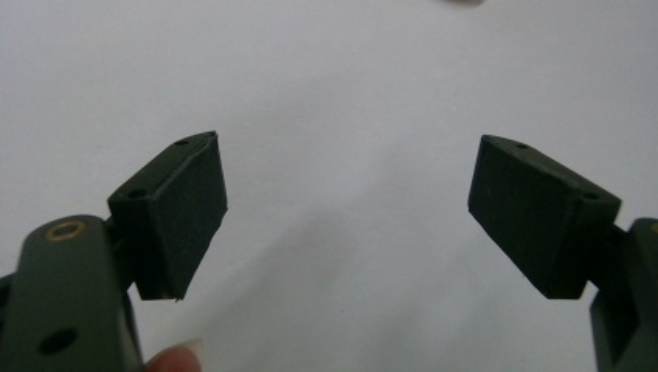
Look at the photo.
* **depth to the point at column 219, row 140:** 15.9cm
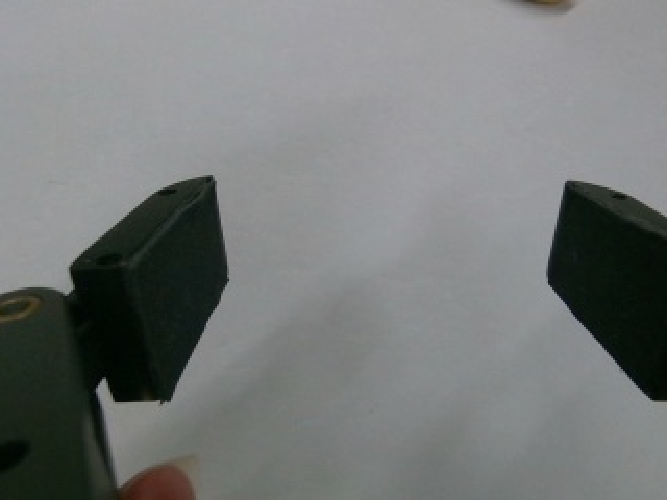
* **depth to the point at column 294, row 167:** 16.4cm
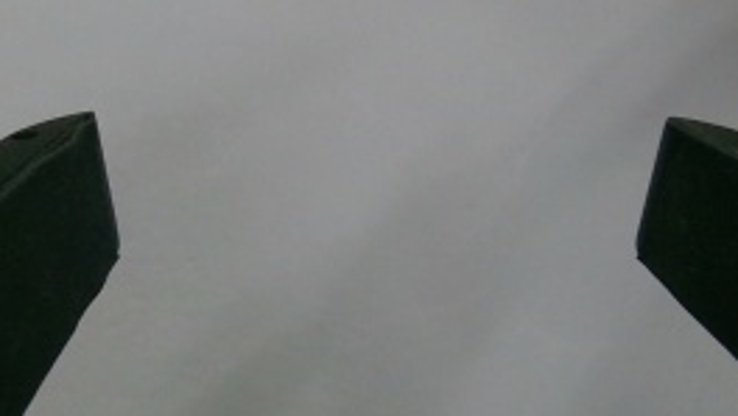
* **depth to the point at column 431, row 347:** 15.7cm
